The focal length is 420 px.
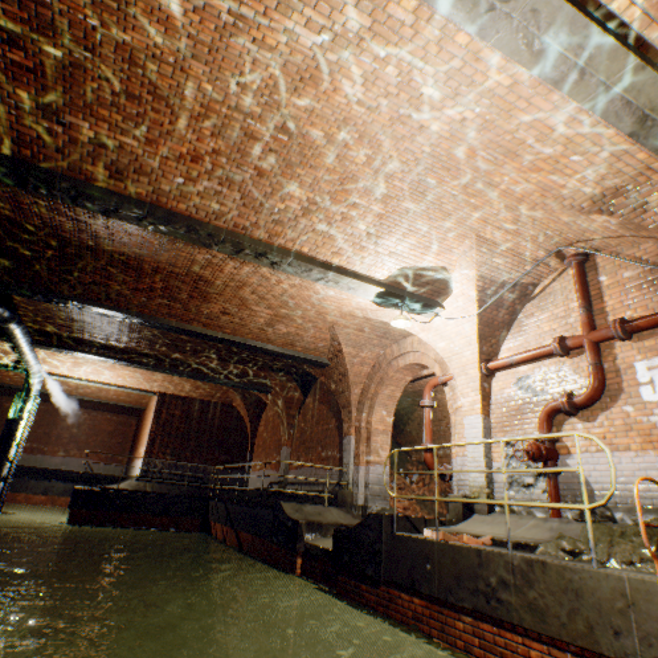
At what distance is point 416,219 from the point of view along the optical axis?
23.0 ft

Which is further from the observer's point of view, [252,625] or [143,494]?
[143,494]

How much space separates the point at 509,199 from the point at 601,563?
15.7ft

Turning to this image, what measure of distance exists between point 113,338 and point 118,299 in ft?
13.4

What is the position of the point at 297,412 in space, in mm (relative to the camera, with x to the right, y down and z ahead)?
(-1348, 3369, 17299)

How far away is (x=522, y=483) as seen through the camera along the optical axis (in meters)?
7.76

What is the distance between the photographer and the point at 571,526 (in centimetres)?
649

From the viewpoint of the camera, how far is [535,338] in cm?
823

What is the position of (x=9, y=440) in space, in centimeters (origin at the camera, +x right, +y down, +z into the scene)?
(-1282, 443, 1647)

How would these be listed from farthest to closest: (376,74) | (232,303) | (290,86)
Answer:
(232,303)
(290,86)
(376,74)

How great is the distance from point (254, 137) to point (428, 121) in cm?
225

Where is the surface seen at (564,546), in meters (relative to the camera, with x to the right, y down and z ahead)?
(2.91, 2.69, 5.48)

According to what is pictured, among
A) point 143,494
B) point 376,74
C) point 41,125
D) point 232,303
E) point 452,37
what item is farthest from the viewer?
point 143,494

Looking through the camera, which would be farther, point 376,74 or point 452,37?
point 376,74

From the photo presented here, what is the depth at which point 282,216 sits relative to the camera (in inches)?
272

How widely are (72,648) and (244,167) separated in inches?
639

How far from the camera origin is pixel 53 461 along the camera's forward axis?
25.1m

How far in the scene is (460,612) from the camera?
219 inches

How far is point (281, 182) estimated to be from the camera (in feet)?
20.7

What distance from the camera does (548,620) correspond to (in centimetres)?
453

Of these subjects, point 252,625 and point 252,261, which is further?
point 252,625

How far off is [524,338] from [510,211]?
2836 mm

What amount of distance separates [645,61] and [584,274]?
13.6ft
